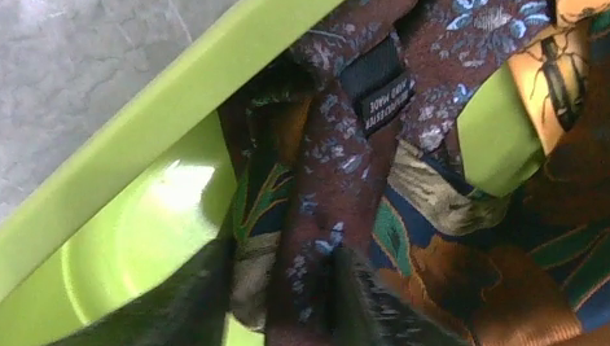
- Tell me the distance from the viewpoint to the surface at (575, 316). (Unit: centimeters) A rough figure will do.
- 15 cm
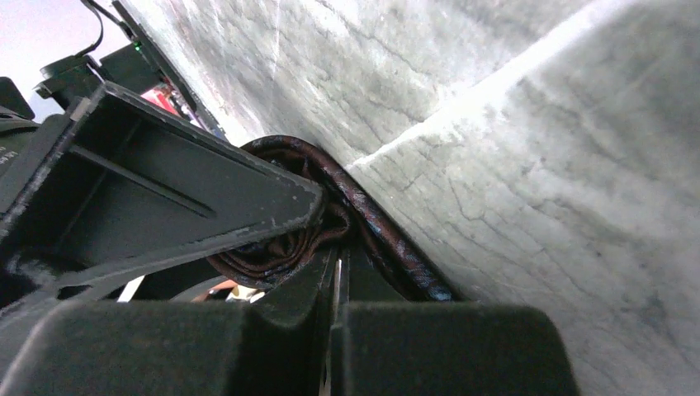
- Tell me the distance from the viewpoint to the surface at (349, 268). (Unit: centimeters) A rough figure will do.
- 10 cm
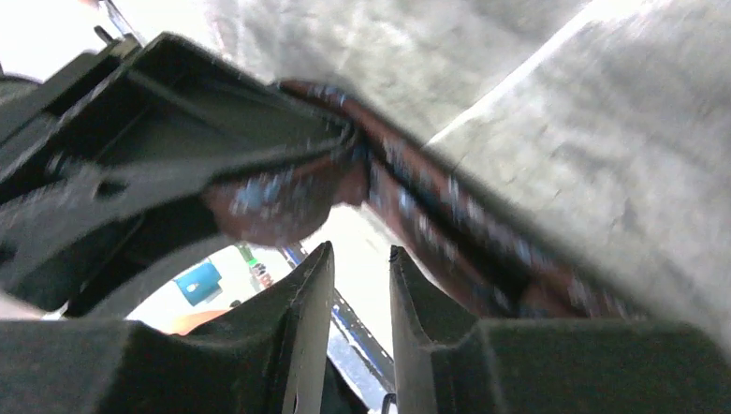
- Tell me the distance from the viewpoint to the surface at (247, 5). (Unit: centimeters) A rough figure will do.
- 18 cm
